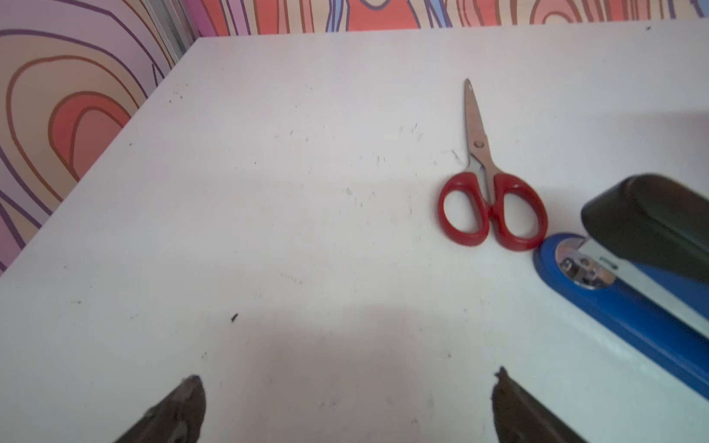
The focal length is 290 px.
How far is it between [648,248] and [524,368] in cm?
7.0

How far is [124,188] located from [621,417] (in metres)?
0.342

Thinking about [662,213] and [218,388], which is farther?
[218,388]

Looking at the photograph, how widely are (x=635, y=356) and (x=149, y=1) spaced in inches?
21.05

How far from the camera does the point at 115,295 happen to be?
0.581ft

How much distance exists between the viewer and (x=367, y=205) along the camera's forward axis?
20.7 cm

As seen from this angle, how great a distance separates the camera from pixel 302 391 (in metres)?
0.140

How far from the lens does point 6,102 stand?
0.223 metres

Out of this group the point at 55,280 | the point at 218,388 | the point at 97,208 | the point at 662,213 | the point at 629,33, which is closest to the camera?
the point at 662,213

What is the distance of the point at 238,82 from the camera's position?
1.052ft

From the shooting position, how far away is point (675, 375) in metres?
0.135

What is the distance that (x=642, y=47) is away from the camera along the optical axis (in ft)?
0.993

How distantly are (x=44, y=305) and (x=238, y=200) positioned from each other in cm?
13.5

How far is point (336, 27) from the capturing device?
1.282 feet

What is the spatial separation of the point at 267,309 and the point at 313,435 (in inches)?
2.57

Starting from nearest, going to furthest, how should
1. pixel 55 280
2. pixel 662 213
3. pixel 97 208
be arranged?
pixel 662 213
pixel 55 280
pixel 97 208

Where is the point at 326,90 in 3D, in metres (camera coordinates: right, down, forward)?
(-0.029, -0.125, 0.299)

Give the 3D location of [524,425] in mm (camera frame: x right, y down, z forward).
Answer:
(43, 49, 74)

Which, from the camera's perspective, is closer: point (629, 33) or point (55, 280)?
point (55, 280)

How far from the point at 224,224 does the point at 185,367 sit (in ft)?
0.296

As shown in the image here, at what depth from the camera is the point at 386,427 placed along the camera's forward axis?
5.13 inches

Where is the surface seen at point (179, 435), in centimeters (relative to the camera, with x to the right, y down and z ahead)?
(-5.2, 5.9, 8.2)

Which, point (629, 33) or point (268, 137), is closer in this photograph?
point (268, 137)
